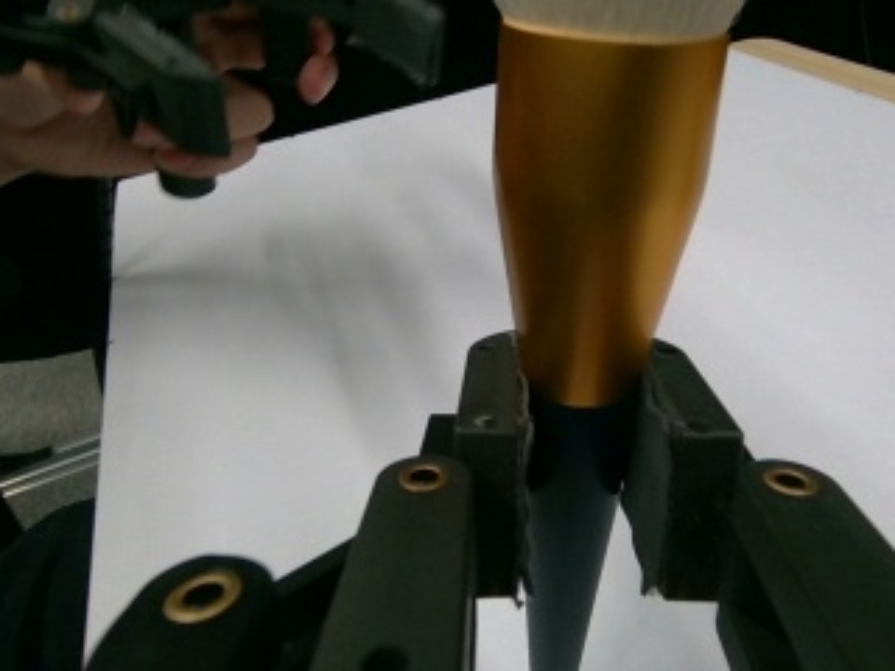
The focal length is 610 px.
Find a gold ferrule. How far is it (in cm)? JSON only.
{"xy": [605, 104], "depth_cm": 5.7}
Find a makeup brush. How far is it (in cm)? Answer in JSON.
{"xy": [613, 62], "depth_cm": 5.5}
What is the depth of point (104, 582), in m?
0.205
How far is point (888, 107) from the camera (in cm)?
40.5
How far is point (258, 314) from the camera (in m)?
0.310
